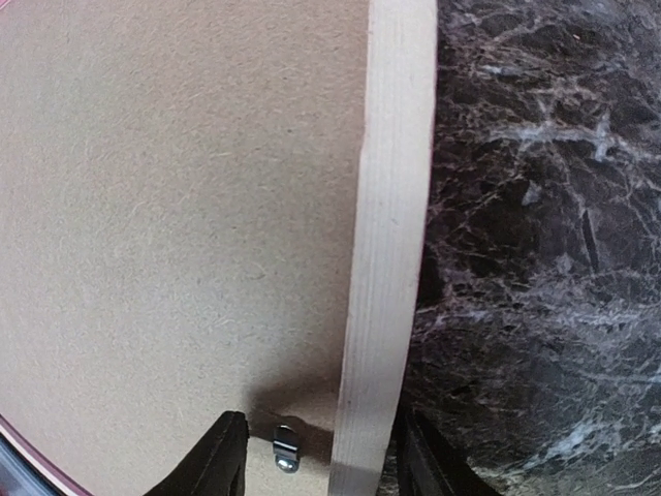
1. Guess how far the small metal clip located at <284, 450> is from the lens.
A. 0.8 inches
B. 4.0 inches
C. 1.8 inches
B.
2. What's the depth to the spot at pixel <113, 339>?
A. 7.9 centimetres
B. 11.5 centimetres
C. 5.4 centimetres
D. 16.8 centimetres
B.
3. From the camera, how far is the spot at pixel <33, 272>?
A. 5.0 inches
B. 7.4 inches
A.
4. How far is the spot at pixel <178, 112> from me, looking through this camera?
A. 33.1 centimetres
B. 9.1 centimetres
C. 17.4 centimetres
B.
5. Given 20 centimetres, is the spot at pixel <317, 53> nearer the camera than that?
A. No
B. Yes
B.
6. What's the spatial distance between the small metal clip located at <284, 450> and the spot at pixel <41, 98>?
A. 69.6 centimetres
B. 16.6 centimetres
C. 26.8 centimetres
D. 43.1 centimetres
B.
